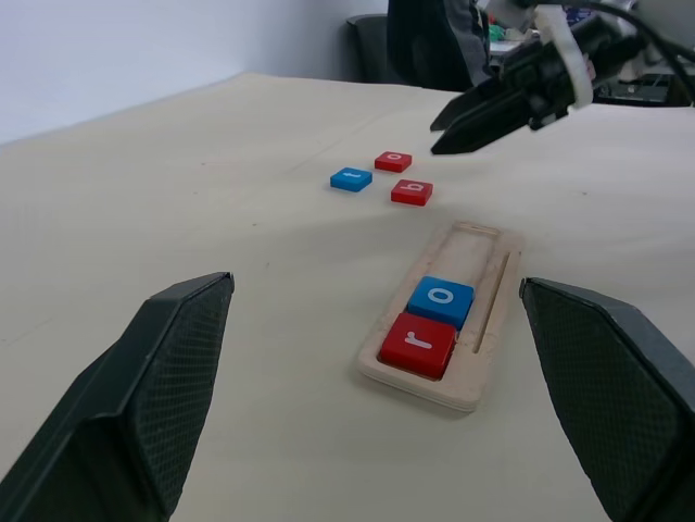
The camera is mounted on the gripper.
(1) Work out which of the spot at (270, 272) and the spot at (124, 361) is closer to the camera. Reply in plain English.
Solution: When the spot at (270, 272) and the spot at (124, 361) are compared by distance to the camera, the closer is the spot at (124, 361).
(2) What's the z-distance of the spot at (605, 330) from the camera? Roughly is fine. Reply in plain English.
Solution: The spot at (605, 330) is at a depth of 7 cm.
(3) Is the spot at (213, 322) further away from the camera than the spot at (126, 462)?
Solution: Yes.
(4) So how far away from us is the spot at (123, 470) in this picture? Roughly is fine. Reply in plain English.
Solution: The distance from the camera to the spot at (123, 470) comes out to 6 cm.
(5) Any idea how far the spot at (557, 389) is from the spot at (123, 470)? Roughly is fine. Reply in plain English.
Solution: As the crow flies, the spot at (557, 389) to the spot at (123, 470) is 8 cm.
(6) How far from the spot at (605, 330) is the spot at (126, 462)? Roughly is fine. Reply in plain English.
Solution: Taking depth into account, the spot at (126, 462) and the spot at (605, 330) are 8 cm apart.
(7) what is distance of the spot at (557, 389) to the camera
Roughly is fine. Reply in plain English.
Solution: The picture puts the spot at (557, 389) at a depth of 9 cm.
